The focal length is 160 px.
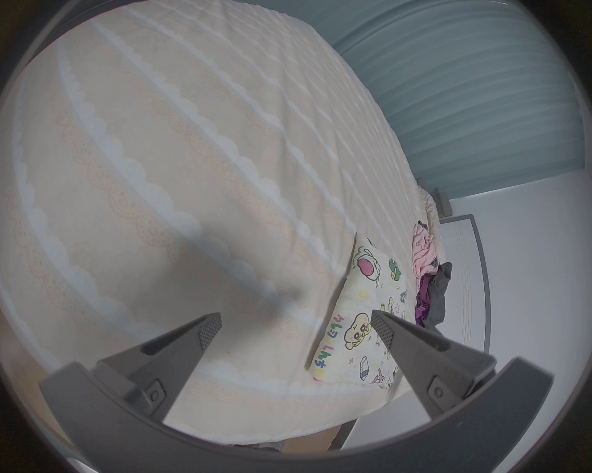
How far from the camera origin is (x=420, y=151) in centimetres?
106.9

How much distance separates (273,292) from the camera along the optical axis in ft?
0.458

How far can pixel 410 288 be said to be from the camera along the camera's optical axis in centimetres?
46.2

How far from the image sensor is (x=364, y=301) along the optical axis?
6.90 inches

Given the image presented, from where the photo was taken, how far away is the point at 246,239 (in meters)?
0.132

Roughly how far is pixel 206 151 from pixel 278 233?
0.328 ft

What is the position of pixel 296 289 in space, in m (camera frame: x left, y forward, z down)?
(-0.001, 0.157, 0.053)

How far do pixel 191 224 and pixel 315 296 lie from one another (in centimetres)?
14.1

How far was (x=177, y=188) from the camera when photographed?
0.100 m

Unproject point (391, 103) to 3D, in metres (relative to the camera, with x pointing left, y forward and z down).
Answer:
(-0.737, 0.883, -1.020)

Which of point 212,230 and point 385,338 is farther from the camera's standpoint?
point 212,230

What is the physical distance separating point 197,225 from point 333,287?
16.6 centimetres

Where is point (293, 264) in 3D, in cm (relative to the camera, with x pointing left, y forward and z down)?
(0.1, 16.1, 2.8)

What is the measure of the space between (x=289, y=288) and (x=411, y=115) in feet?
5.026

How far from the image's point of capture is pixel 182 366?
0.050m

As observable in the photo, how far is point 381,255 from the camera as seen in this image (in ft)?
0.714

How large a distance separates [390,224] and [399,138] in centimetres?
123.5

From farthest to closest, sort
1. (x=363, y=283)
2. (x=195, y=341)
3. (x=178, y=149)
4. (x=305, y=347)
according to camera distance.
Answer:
1. (x=363, y=283)
2. (x=305, y=347)
3. (x=178, y=149)
4. (x=195, y=341)

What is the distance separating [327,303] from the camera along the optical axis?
0.601 ft

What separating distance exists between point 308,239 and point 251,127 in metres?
0.138

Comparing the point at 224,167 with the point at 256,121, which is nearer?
the point at 224,167

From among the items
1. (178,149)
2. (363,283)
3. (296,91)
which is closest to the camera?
(178,149)

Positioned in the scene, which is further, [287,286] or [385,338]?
[287,286]
